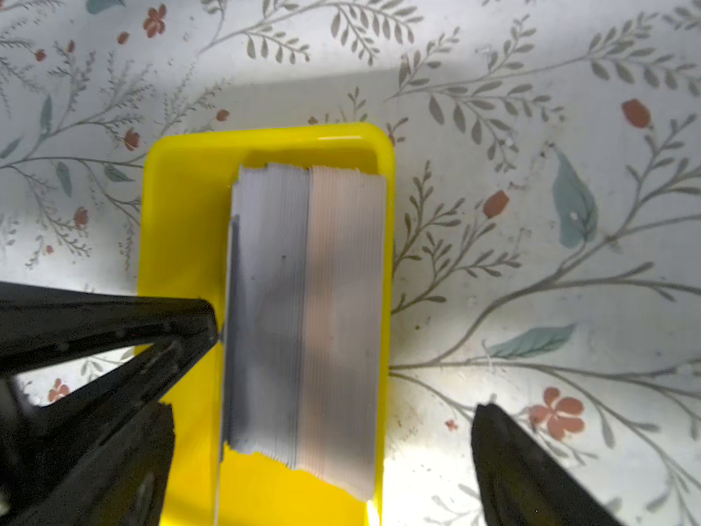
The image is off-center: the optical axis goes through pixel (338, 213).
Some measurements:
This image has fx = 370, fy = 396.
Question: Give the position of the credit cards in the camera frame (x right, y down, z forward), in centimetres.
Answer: -0.6, 2.5, 11.1

